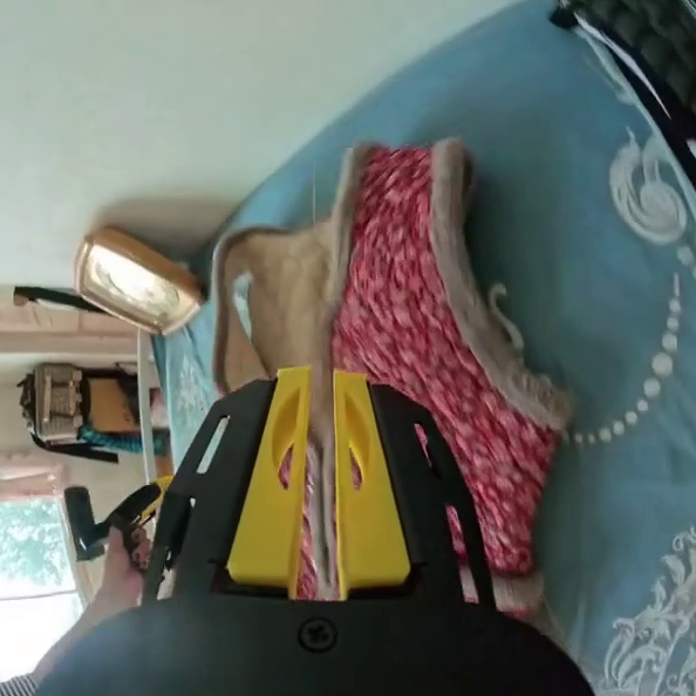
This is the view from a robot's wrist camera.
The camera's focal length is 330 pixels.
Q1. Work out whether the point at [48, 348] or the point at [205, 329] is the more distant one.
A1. the point at [48, 348]

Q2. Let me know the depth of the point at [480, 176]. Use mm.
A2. 310 mm

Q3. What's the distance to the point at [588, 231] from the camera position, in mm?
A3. 241 mm

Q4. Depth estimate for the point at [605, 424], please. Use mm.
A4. 229 mm

